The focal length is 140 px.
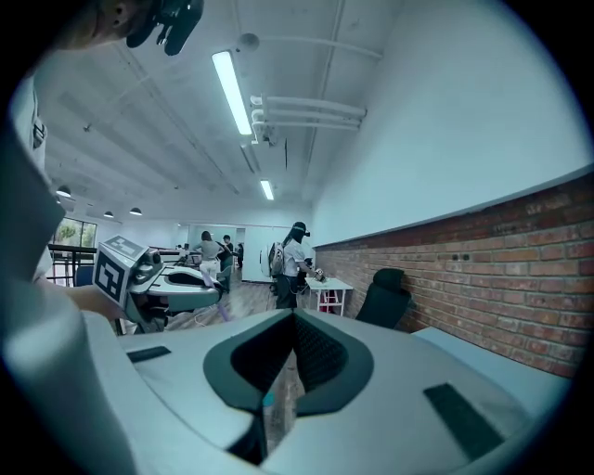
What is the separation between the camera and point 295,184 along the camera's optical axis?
3.876m

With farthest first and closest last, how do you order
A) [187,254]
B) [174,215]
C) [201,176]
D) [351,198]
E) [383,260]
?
[174,215]
[201,176]
[187,254]
[351,198]
[383,260]

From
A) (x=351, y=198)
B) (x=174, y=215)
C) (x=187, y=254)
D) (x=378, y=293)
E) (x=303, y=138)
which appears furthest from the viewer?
(x=174, y=215)

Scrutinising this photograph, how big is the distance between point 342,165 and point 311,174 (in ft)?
4.195

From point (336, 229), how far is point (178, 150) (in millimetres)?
3898

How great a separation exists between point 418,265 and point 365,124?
1.502 meters

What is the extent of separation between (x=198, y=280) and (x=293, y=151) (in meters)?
2.916

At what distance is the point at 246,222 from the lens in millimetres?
4643

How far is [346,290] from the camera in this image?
1.907 metres

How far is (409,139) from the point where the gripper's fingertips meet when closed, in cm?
116.6

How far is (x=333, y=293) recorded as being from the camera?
78.55 inches

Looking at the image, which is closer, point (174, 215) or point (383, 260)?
point (383, 260)

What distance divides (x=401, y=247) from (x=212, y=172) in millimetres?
4556

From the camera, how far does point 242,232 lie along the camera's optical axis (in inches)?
192.01

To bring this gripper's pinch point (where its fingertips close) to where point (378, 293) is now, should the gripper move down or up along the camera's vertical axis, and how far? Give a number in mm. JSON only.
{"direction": "down", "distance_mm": 444}

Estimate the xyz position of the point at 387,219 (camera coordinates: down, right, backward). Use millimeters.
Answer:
(-123, 715, -987)

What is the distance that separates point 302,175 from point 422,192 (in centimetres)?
310.6

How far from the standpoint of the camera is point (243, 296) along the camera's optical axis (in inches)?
124.61

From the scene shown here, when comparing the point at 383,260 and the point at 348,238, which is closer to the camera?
the point at 383,260

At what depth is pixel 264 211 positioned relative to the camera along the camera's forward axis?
4.680 metres

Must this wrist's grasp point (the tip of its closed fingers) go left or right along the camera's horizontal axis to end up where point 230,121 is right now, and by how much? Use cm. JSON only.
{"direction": "left", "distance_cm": 111.1}

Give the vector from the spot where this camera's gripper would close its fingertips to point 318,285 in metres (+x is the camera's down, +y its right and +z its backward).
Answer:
(0.653, 0.314, -1.770)

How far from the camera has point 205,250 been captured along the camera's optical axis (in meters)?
2.636

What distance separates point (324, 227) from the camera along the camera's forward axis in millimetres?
3057

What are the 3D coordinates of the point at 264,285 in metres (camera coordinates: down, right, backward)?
(1.634, -1.065, -4.313)

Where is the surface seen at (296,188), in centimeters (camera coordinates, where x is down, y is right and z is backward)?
(-141.6, -1.2, -414.5)
